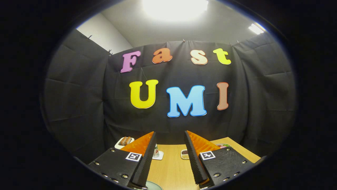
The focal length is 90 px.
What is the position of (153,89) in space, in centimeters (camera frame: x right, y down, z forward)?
(-17.6, -10.6, 85.3)

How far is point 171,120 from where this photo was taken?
2.686ft

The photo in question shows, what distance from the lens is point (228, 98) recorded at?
78.8cm

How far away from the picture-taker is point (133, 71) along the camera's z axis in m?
0.908

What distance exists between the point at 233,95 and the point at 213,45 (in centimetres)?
81.0

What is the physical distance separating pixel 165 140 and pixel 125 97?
0.688 m

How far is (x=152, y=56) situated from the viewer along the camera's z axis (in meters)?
0.913

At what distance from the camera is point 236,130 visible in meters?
0.764

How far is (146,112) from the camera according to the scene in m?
0.842

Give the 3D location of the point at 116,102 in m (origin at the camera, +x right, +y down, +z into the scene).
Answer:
(-0.640, 0.054, 0.885)

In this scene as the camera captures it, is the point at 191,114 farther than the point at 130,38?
No

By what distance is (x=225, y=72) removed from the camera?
798mm

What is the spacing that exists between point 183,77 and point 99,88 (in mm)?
1096

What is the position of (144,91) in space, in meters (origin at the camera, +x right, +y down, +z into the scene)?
(-0.279, -0.081, 0.869)

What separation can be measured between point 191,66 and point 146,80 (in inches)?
20.15

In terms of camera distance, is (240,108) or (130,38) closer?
(240,108)

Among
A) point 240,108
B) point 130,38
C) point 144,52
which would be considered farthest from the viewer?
point 130,38

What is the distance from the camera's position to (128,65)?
37.03 inches

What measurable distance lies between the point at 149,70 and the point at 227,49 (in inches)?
43.63

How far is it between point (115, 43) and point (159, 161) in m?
2.830

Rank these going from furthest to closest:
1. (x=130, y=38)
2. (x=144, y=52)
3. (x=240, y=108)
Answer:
(x=130, y=38), (x=144, y=52), (x=240, y=108)

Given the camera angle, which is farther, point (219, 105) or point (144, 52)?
point (144, 52)

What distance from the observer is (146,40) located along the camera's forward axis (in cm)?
214.9
